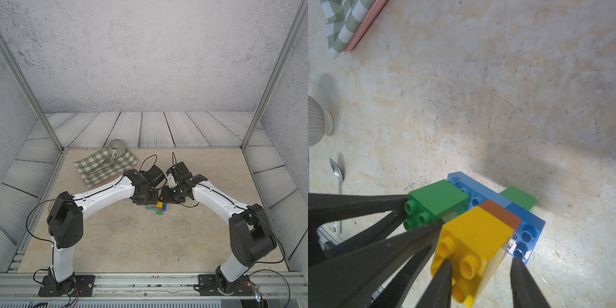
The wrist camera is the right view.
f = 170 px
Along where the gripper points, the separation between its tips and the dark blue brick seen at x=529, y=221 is 33 mm.
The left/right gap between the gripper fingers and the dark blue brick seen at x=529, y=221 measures 32 mm to the right.
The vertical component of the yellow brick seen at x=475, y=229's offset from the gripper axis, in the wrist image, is 16 mm up.
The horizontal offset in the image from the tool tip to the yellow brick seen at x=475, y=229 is 5 mm to the left.
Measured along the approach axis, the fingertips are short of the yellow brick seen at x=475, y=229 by 6 mm.
